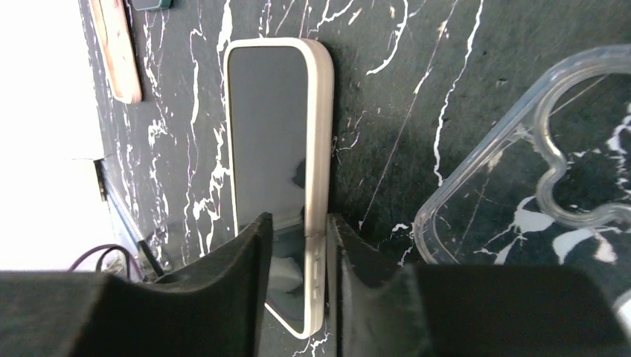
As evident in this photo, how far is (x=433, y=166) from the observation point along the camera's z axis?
10.9 cm

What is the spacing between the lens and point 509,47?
8.5 centimetres

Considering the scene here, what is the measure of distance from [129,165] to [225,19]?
33.7cm

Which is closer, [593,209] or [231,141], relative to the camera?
[593,209]

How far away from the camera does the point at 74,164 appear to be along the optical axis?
576mm

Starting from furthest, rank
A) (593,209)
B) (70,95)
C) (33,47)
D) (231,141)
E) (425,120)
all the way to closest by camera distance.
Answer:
(70,95), (33,47), (231,141), (425,120), (593,209)

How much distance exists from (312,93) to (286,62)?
2.1cm

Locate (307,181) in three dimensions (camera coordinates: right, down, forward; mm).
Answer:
(-4, 0, 138)

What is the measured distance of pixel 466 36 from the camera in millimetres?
92

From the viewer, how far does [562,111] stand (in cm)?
7.9

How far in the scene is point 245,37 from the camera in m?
0.169

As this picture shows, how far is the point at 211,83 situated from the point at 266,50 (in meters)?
0.080

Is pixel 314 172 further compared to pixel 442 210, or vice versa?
pixel 314 172

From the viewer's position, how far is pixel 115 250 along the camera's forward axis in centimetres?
52.1

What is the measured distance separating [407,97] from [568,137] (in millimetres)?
47

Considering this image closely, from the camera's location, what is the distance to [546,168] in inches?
3.32

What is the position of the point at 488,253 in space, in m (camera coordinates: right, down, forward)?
(0.055, 0.023, 0.101)
